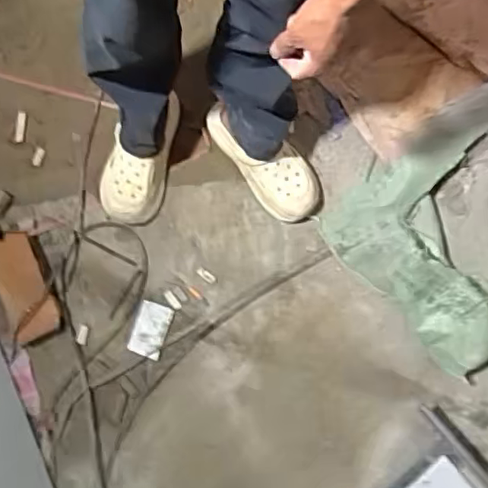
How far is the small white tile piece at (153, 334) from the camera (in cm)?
110.5
